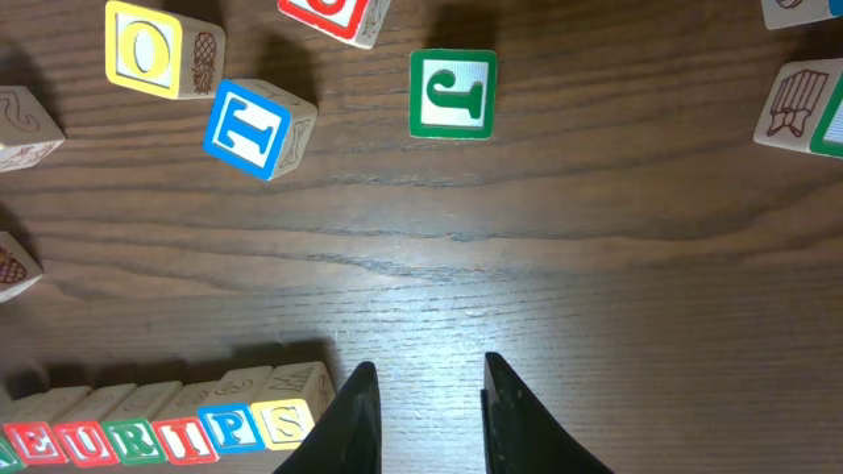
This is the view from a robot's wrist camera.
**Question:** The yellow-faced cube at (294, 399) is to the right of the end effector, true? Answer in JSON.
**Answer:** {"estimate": false}

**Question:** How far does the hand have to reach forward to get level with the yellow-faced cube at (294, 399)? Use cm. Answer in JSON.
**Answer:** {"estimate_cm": 8.3}

